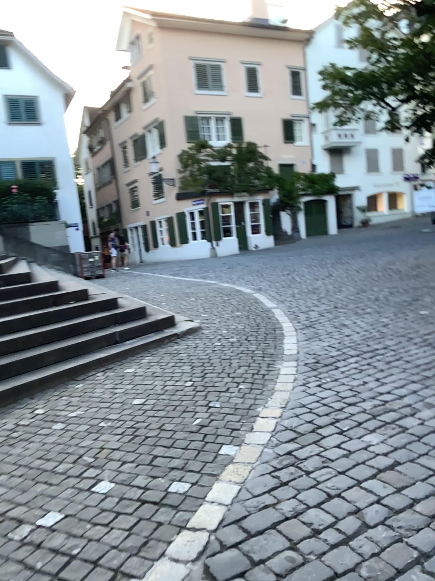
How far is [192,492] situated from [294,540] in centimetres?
65

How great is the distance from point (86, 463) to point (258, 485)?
3.55ft

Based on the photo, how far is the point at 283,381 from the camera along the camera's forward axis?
4.06 meters

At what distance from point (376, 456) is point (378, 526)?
23.9 inches

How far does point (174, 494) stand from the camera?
2.48 m

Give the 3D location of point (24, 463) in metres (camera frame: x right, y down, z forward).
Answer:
(-1.19, 1.11, 2.98)

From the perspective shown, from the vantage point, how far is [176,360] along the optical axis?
4898 mm

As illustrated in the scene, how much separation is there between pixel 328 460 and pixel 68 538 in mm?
1381

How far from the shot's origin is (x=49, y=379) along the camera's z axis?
15.1ft

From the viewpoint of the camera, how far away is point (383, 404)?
3.29 metres

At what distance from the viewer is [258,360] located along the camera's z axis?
4.68 meters

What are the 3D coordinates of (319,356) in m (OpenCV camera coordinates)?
(0.99, 0.69, 4.62)

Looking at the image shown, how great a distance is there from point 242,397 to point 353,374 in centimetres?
96

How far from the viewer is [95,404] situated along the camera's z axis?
3.88 metres

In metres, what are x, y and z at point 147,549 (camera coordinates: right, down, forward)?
(-0.30, 1.14, 2.07)

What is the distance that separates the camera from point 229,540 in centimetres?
209

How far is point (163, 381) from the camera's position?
4312mm
